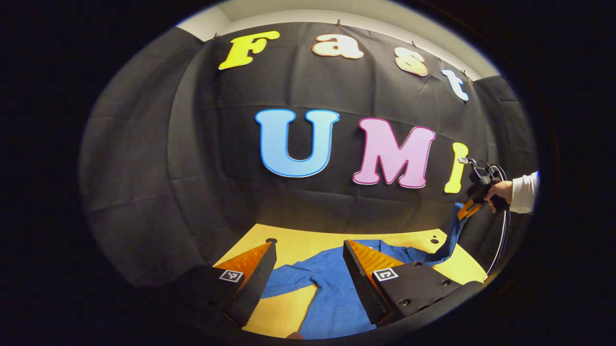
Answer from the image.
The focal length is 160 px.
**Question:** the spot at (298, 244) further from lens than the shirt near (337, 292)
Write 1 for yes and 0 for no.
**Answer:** 1

